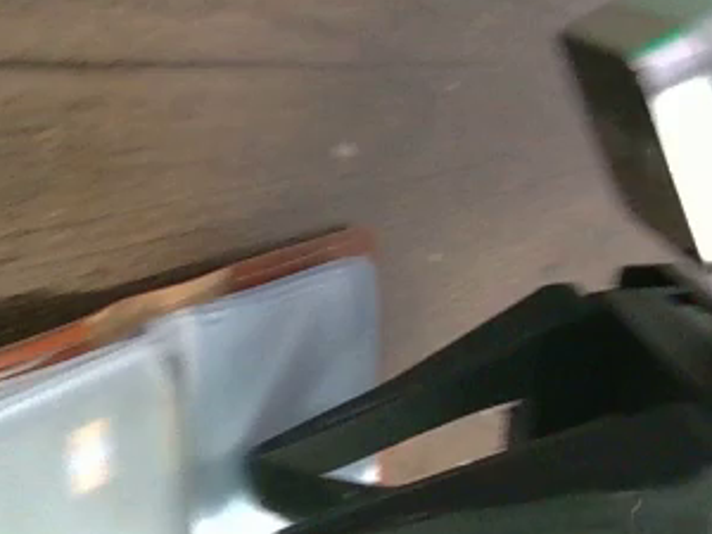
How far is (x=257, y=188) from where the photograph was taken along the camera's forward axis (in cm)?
19.7

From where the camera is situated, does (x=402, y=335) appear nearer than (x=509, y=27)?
Yes

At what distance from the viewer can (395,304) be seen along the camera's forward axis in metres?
0.256

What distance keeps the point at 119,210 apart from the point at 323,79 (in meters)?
0.071

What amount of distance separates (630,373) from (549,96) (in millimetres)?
176

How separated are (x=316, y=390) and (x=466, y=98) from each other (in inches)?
4.47

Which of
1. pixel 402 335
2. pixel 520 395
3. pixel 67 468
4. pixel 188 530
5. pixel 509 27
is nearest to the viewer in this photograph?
pixel 67 468

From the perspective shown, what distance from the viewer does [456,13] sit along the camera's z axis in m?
0.270

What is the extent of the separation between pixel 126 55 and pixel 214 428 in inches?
2.80

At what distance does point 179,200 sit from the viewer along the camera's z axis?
0.176 metres

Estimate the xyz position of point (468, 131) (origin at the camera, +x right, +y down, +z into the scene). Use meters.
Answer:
(0.033, -0.041, 0.285)

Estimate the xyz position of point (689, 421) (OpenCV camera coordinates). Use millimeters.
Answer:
(52, 24, 151)

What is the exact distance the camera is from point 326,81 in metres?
0.215

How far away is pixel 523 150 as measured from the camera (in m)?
0.324

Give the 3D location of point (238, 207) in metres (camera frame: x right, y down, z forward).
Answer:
(-0.025, -0.012, 0.192)

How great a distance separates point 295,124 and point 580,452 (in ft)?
0.313

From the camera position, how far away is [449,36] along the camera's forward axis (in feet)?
0.877

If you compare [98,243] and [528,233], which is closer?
[98,243]

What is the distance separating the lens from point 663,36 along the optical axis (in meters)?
0.145

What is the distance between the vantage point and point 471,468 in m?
0.157

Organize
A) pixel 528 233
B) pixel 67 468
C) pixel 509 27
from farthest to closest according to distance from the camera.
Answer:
pixel 528 233 > pixel 509 27 > pixel 67 468

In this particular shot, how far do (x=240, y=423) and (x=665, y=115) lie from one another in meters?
0.097

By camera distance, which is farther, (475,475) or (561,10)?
(561,10)
